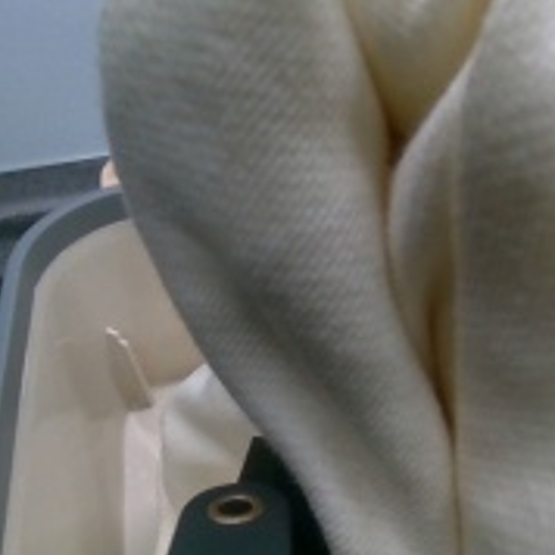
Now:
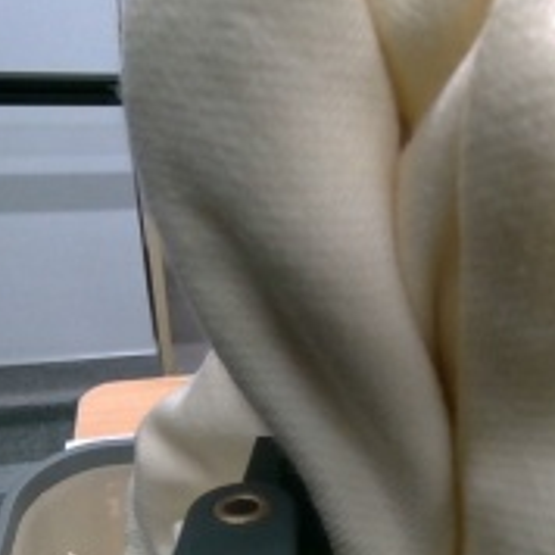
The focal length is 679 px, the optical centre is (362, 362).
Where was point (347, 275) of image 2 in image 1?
moved
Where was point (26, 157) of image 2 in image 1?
out of view
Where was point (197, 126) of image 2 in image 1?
moved
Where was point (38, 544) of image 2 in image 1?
[70, 316]
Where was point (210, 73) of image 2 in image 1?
moved
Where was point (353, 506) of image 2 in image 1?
moved
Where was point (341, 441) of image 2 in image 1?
moved
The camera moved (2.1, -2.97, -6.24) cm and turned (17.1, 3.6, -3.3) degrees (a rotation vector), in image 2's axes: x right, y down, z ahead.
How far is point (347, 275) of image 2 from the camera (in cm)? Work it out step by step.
Same point in image 1: it moved, so can't triangulate
Estimated depth ≈ 6.5 cm
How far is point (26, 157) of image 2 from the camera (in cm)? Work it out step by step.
Same point in image 1: out of view, so can't triangulate
Estimated depth ≈ 126.1 cm
